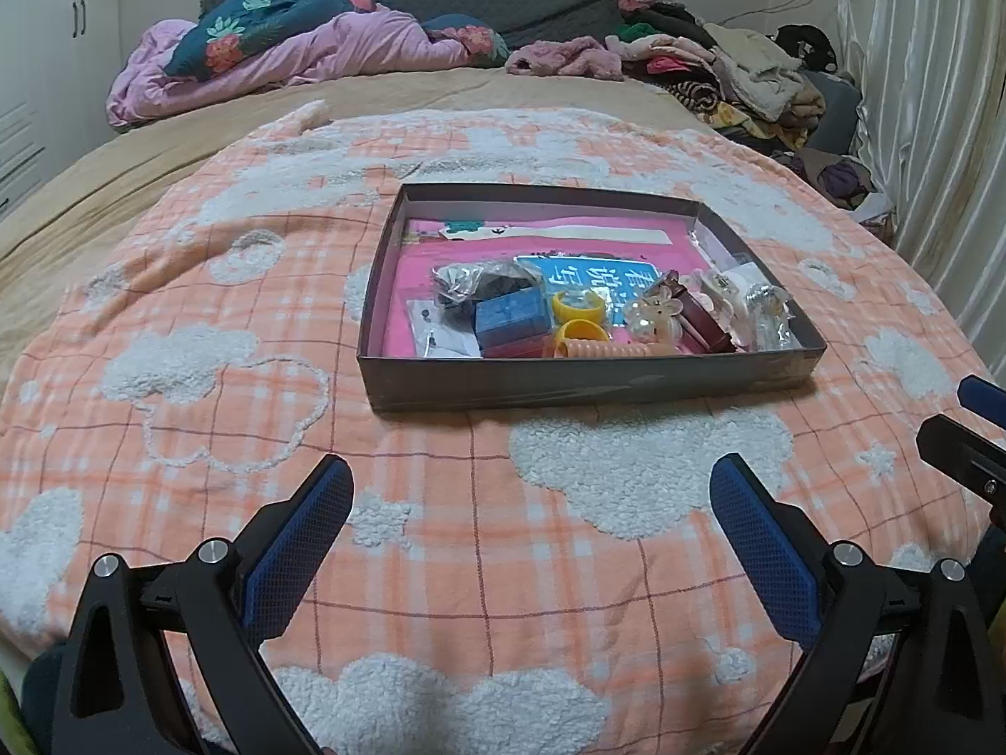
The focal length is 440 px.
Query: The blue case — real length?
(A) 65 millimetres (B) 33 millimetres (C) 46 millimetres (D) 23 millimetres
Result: C
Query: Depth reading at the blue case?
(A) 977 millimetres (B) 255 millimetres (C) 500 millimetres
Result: B
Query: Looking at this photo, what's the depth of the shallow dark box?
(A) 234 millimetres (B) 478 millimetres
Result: A
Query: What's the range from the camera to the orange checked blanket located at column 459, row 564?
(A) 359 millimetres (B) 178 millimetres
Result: B
